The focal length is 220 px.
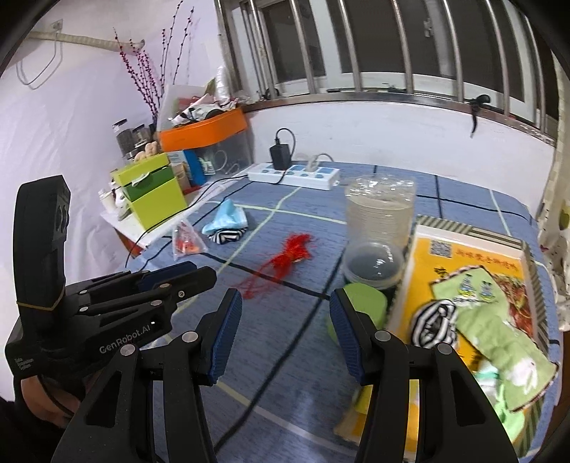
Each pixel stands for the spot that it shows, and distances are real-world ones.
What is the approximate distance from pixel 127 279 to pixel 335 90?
632 mm

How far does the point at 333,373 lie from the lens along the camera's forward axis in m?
0.186

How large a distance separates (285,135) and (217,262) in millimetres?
490

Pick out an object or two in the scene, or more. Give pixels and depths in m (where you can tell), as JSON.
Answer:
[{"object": "striped sock ball", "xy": [433, 322], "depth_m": 0.176}, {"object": "yellow tray", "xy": [436, 285], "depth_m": 0.221}, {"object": "green towel", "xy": [498, 342]}]

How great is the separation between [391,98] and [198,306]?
2.017ft

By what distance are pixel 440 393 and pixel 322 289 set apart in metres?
0.235

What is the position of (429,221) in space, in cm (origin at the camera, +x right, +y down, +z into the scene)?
(23.5, -2.8, 29.6)

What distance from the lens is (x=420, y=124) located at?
41.7 cm

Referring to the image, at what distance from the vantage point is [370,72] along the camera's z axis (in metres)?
0.451

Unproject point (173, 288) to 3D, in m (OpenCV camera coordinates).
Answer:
(-0.077, 0.035, 0.137)

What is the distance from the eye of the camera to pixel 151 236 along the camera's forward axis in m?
0.496

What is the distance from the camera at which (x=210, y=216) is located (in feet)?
1.589

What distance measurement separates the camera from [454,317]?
0.165 meters

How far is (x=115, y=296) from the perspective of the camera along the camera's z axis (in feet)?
0.449

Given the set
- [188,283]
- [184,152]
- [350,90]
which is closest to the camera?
[188,283]

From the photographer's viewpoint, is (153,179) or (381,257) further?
(153,179)

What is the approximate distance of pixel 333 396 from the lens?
166mm

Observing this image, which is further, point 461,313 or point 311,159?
point 311,159
